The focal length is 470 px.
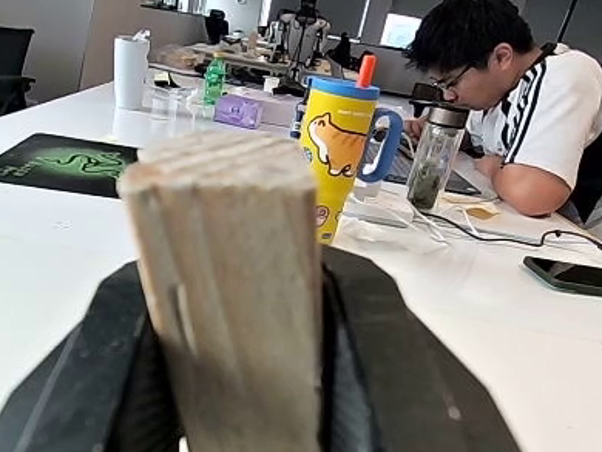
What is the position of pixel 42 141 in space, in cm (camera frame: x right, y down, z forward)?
(-46.0, -15.2, 78.5)

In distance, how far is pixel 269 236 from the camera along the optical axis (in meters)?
0.06

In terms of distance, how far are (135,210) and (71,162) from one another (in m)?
0.75

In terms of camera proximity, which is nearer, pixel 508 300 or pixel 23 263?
pixel 23 263

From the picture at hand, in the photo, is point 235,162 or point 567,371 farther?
point 567,371

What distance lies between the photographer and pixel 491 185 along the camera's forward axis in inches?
42.27

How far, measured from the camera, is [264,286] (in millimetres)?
63

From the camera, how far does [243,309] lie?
6.4 centimetres

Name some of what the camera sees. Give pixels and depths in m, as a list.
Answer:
- leg (238, 335): 0.065 m

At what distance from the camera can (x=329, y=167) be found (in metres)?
0.58

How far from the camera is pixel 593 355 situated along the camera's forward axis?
497mm

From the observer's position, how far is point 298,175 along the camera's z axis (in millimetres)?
63

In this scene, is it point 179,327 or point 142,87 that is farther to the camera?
point 142,87

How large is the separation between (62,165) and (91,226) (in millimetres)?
225

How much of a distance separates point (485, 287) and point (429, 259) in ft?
0.24

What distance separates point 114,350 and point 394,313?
39 millimetres

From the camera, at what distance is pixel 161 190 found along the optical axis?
59 mm

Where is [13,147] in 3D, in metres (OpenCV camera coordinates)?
(-0.473, -0.130, 0.720)
